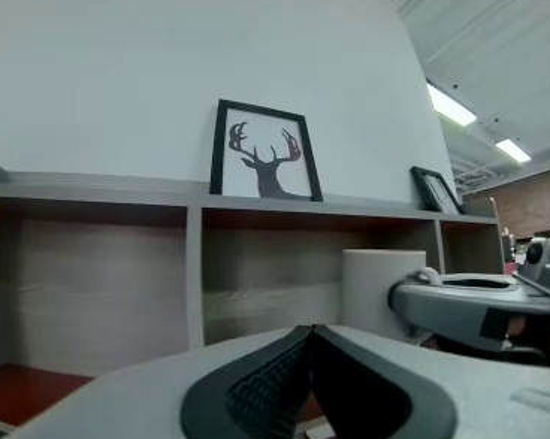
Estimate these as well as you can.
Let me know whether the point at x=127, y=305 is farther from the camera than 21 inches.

no

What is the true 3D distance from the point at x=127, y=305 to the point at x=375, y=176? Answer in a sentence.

I get 18.4 inches.

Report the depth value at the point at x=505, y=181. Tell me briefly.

Looks like 128.4 inches.

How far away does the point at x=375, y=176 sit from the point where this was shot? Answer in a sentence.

Its depth is about 16.6 inches.

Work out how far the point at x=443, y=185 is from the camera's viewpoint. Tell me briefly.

Maybe 18.1 inches.

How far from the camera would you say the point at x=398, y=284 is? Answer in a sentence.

Its depth is about 5.4 inches.

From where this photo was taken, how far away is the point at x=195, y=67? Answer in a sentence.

It's roughly 13.9 inches from the lens.

